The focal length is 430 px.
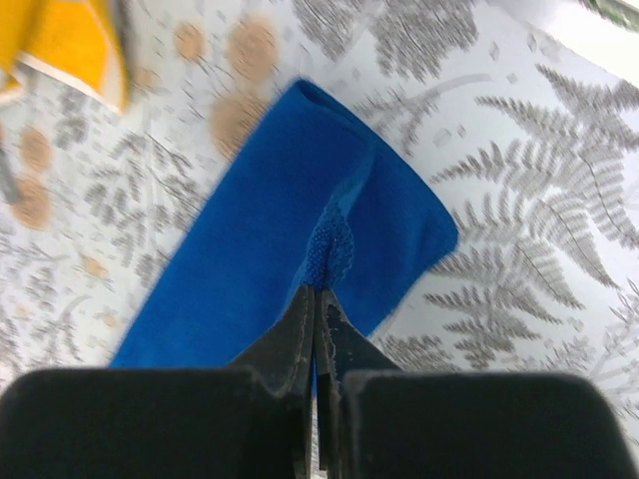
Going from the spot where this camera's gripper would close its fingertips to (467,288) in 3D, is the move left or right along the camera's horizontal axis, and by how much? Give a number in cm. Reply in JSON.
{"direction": "right", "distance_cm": 7.9}

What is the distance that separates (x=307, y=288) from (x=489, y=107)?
13.1 centimetres

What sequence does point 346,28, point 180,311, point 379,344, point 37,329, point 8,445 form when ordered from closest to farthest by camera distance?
point 8,445 < point 346,28 < point 379,344 < point 180,311 < point 37,329

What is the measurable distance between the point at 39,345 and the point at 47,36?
0.236 metres

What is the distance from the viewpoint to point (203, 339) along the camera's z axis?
28.1cm

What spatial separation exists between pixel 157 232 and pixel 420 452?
276 mm

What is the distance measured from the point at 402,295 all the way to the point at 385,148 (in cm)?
8.0

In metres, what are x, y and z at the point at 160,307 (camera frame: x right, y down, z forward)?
(-0.106, 0.045, 0.286)

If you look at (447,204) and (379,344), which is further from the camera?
(379,344)

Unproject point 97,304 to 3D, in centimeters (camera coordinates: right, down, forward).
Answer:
(-16.3, 4.8, 31.5)

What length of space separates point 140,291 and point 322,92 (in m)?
0.185

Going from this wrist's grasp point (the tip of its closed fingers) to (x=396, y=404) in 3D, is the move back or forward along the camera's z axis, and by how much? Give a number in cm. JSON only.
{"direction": "back", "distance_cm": 11.7}

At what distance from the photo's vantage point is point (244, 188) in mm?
246

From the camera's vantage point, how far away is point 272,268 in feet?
0.832

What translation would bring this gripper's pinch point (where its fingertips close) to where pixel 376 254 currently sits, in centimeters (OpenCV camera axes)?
(3.1, -1.1, 7.7)

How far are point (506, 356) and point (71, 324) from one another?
30.7cm

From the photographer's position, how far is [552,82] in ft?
0.632

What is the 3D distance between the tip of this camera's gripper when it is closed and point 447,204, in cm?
10.4

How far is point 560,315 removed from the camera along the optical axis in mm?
217

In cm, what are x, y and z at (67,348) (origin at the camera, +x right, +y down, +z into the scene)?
(-19.9, 8.6, 33.8)

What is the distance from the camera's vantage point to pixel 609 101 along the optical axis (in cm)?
18.8

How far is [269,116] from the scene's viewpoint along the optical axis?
0.233m

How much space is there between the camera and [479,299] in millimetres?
228

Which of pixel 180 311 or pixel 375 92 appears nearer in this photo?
pixel 375 92

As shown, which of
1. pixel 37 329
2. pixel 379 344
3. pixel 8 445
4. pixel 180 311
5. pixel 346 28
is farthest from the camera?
pixel 37 329

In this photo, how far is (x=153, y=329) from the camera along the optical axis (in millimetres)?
292

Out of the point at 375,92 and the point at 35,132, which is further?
the point at 35,132
